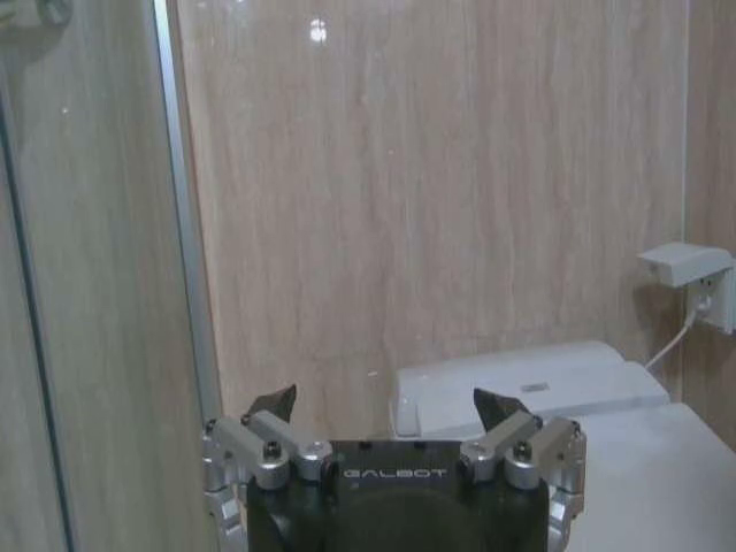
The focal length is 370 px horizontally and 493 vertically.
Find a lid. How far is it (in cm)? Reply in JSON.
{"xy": [570, 380], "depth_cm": 59.2}
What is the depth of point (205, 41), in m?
0.75
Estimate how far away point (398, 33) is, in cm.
75.7
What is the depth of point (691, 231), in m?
0.81
